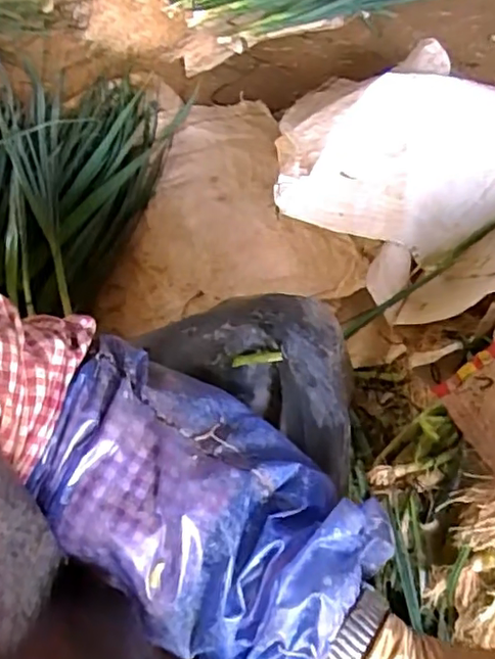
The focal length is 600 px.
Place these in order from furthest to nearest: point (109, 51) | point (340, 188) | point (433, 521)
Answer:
point (109, 51)
point (340, 188)
point (433, 521)

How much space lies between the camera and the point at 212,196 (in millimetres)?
1023

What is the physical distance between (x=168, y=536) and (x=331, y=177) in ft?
2.108

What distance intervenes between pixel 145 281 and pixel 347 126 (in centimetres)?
39.2

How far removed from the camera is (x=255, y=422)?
351mm

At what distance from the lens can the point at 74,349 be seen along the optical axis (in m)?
0.338

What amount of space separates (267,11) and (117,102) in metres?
0.424

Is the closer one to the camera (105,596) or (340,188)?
(105,596)

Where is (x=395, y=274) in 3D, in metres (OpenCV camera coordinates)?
(0.203, -0.076, 0.815)

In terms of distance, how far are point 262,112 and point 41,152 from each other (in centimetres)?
41.3

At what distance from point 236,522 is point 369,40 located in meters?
1.286

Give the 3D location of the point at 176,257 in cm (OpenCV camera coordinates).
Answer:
(-11.6, -11.9, 99.9)

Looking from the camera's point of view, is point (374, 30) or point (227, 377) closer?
point (227, 377)

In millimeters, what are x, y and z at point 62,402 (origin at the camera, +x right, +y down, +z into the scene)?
(-95, 37, 322)

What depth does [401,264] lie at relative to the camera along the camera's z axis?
809mm

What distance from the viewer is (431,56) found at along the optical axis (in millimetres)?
1040

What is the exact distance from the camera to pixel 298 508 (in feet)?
1.055

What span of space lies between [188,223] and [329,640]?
80.1 cm

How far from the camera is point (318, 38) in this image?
1301 millimetres

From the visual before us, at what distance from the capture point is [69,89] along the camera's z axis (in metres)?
1.263

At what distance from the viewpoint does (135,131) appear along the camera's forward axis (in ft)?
3.750

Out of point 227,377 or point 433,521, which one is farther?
point 433,521

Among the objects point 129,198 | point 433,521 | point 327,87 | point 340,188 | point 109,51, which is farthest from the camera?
point 109,51
